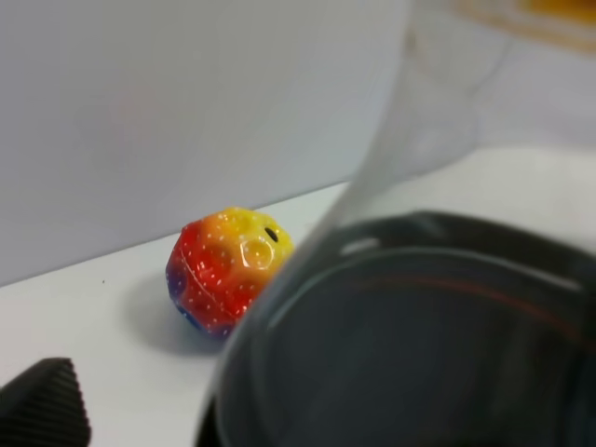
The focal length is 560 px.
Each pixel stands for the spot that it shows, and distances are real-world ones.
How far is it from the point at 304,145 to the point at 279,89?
0.047 m

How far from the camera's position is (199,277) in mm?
250

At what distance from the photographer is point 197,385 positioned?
0.255m

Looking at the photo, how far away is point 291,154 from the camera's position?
0.382 metres

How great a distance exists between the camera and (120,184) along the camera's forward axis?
0.329 meters

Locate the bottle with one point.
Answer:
[420,354]

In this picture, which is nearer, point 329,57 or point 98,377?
point 98,377

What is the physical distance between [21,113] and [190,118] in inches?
3.46

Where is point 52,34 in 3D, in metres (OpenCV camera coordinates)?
(-0.114, -0.086, 0.265)

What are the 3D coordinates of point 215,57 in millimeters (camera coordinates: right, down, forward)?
(-46, -91, 316)

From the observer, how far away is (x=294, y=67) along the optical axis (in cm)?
34.7

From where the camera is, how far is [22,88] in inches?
10.73

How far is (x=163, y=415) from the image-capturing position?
0.241 m

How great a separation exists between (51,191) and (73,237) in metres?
0.028

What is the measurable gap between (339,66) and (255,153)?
7.7cm

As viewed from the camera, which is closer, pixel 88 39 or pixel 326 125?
pixel 88 39

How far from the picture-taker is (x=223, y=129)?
345mm

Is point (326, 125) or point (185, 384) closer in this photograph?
point (185, 384)
